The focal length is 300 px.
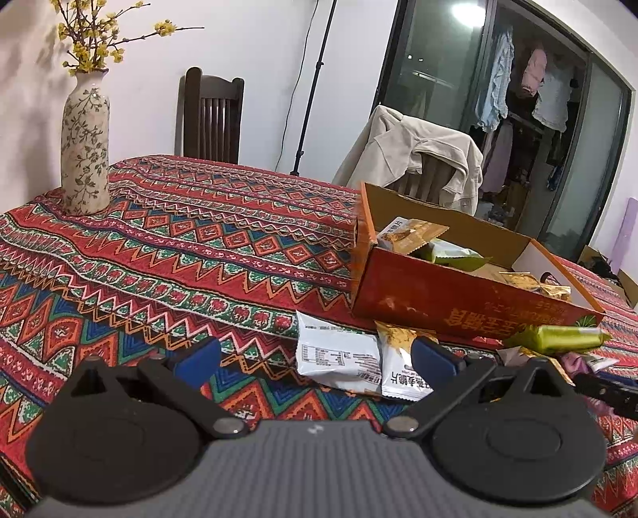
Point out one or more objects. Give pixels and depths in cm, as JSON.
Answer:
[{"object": "dark wooden chair", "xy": [211, 115], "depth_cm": 81.6}, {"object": "orange-and-white chip packet", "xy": [399, 371], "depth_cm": 19.7}, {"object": "beige jacket", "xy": [414, 160], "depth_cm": 108.7}, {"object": "box", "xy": [459, 303], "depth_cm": 23.9}, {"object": "white packet", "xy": [339, 359], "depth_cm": 19.0}, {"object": "flowered vase", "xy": [85, 146], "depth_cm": 26.3}]

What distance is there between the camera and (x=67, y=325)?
15.8 cm

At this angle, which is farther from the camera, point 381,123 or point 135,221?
point 381,123

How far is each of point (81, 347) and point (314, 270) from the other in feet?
0.764

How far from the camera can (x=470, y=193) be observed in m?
1.092

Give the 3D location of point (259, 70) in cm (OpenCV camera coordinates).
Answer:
(-24.4, -84.4, 107.5)

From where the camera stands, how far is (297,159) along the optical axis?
1.731 meters

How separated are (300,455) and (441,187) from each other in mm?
1239

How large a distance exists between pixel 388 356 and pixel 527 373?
0.447 ft

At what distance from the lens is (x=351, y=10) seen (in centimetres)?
129.3

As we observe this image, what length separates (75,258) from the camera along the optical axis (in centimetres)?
22.3

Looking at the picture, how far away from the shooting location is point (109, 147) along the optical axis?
0.453 meters

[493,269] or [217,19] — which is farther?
[217,19]

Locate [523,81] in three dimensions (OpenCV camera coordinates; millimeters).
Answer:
(1826, -1621, 1756)

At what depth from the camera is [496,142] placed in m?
2.637

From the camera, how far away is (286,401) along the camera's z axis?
0.170 metres

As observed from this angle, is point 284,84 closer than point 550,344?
No

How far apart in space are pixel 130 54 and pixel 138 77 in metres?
0.064
